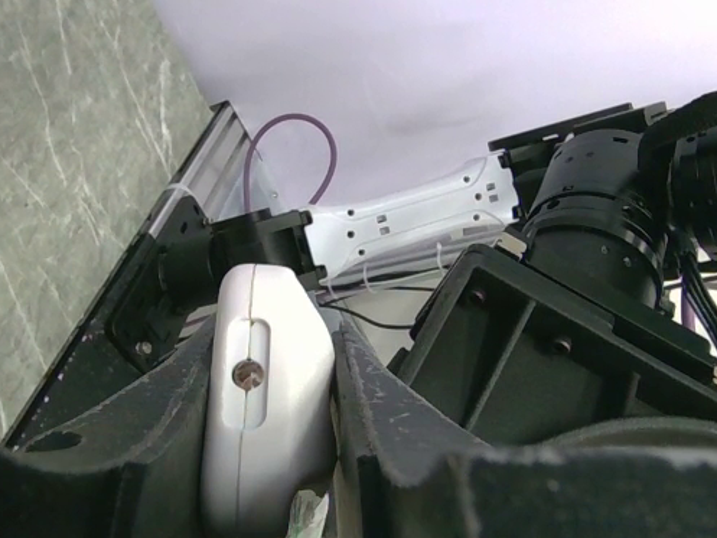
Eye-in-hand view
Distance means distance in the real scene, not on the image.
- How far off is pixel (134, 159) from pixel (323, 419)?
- 52.6 centimeters.
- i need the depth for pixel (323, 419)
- 10.5 centimeters.
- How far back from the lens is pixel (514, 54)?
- 71.1 centimeters.
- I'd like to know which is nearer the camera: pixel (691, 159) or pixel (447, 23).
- Pixel (691, 159).
